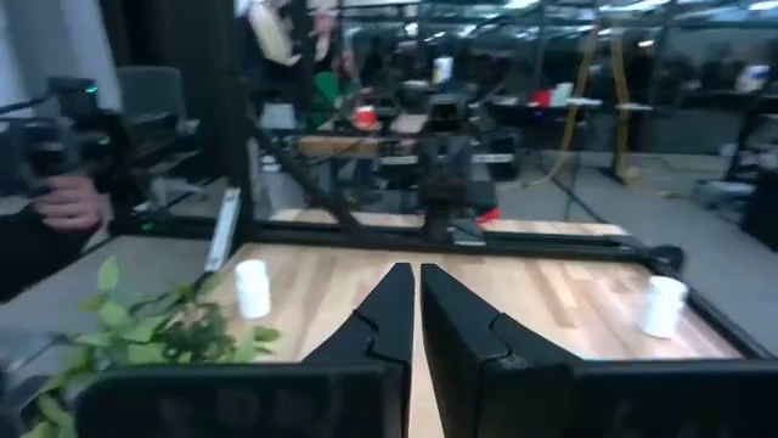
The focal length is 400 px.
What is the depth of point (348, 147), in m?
1.65
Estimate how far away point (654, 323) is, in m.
0.51
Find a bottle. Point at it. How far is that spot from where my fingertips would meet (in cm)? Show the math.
Where the fingertips would meet: pixel (425, 286), depth ≈ 10.9 cm
Bottle: pixel (252, 280), depth ≈ 51.2 cm
Ahead = object depth - fingertip depth = 51.2 - 10.9 = 40.3 cm
Right of the fingertips ≈ -18.5 cm
Down from the fingertips ≈ 6.0 cm
Total distance = √(ahead² + right² + down²) = √(40.3² + (-18.5)² + 6.0²) = 44.7 cm
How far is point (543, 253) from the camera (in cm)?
71.4
